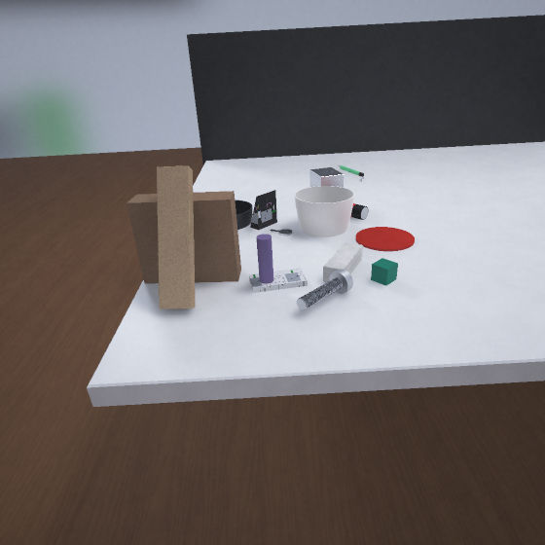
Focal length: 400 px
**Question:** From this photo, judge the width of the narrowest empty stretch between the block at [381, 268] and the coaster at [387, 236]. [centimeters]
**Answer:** Approx. 7.6 centimetres

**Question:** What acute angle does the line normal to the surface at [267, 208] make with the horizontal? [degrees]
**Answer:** Approx. 0°

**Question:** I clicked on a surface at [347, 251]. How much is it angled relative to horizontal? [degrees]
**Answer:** Approx. 0°

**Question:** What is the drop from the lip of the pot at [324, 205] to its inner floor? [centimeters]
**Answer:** Approx. 6.1 centimetres

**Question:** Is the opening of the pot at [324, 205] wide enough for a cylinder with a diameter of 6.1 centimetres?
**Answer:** Yes

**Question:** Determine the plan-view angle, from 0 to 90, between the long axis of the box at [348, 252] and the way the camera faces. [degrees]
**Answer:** Approx. 30°

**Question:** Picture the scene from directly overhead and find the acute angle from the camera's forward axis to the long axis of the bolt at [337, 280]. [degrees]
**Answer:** Approx. 48°

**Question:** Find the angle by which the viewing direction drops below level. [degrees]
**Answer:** Approx. 28°

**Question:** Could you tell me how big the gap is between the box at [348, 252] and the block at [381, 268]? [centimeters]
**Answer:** Approx. 3.0 centimetres

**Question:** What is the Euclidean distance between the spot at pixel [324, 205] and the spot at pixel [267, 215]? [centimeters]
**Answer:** Approx. 12.7 centimetres

